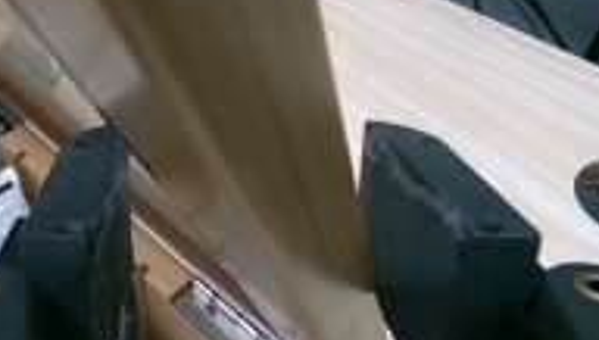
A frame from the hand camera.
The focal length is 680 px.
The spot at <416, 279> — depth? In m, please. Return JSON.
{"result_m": 0.086}
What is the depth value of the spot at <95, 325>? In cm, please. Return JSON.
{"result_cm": 7.0}
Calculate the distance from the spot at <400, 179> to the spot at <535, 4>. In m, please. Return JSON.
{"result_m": 1.548}
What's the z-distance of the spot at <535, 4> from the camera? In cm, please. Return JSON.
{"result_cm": 151.8}
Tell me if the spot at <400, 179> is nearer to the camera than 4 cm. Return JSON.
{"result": false}
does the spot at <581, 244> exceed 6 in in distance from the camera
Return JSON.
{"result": true}
